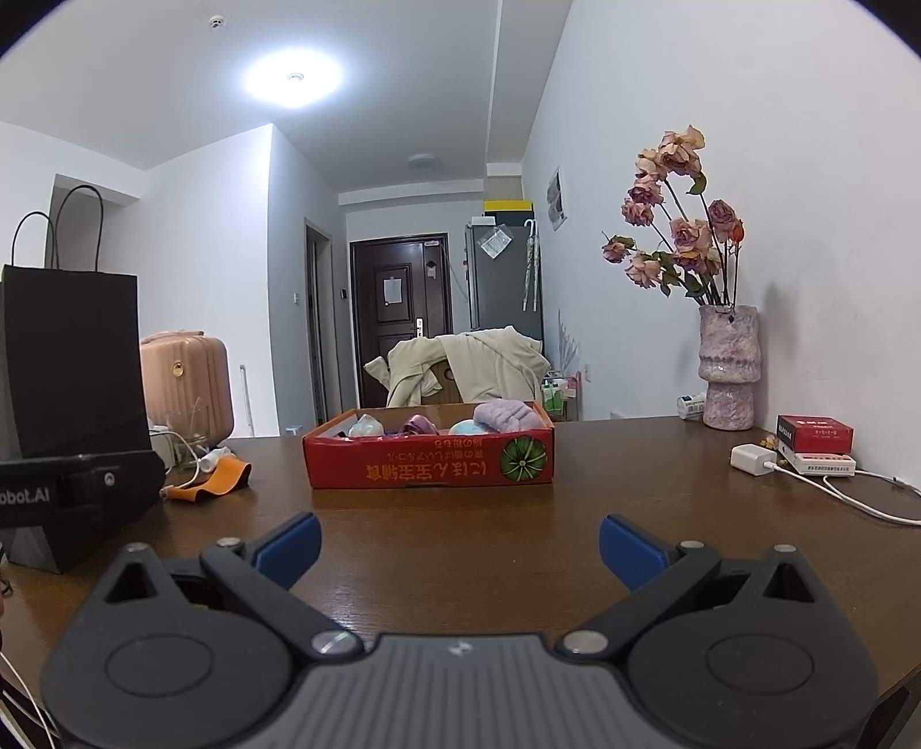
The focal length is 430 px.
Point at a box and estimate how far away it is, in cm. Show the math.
Location: (522, 456)
Endpoints: (303, 448), (554, 443)
Apparent size = √((554 − 303)² + (448 − 443)²) = 251 px
True size ≈ 32.3 cm
Distance from the camera = focal length × true size / apparent size = 430 × 32.3 / 251 = 55.3 cm
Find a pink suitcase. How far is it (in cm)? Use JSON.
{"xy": [183, 365], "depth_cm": 68.0}
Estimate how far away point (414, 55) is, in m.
1.897
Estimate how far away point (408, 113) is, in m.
2.682
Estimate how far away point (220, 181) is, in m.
2.541
